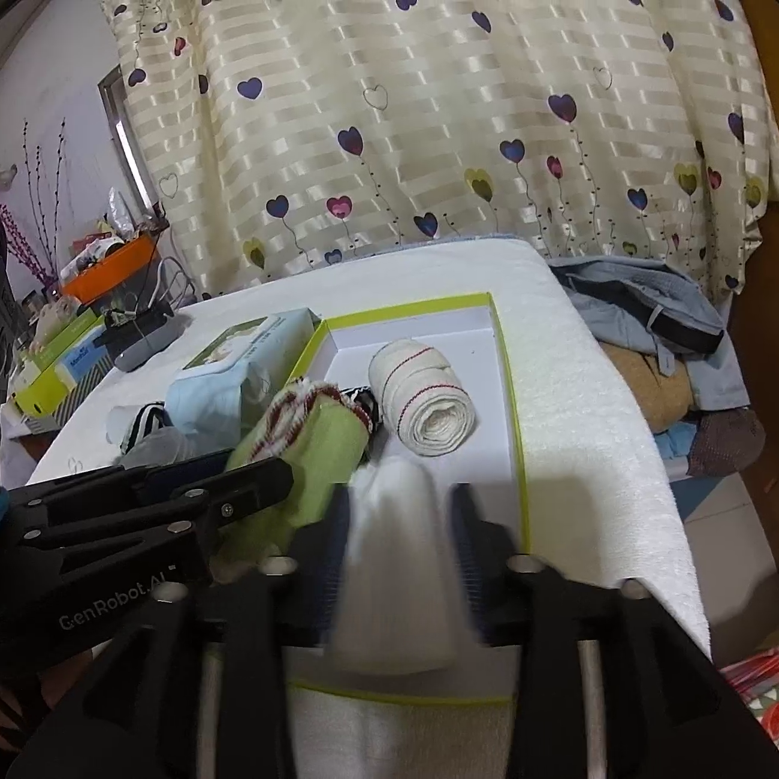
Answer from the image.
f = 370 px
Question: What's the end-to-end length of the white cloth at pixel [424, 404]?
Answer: about 3.0 inches

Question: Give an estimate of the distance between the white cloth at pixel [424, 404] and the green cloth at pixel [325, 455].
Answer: about 2.2 inches

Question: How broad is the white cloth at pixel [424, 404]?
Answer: about 1.8 inches

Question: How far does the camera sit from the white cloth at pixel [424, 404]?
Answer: about 7.4 inches

